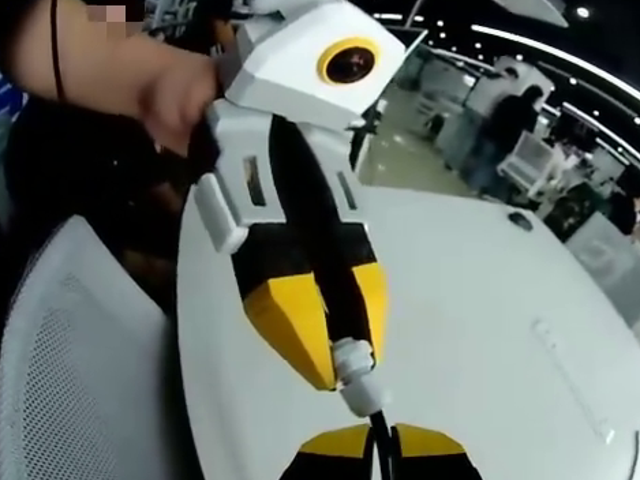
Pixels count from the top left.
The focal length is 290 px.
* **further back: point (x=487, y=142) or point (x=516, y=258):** Point (x=487, y=142)
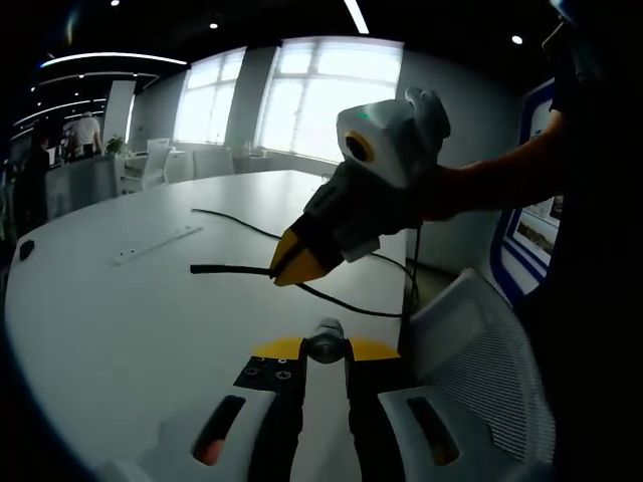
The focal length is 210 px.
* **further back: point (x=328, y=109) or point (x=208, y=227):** Point (x=328, y=109)
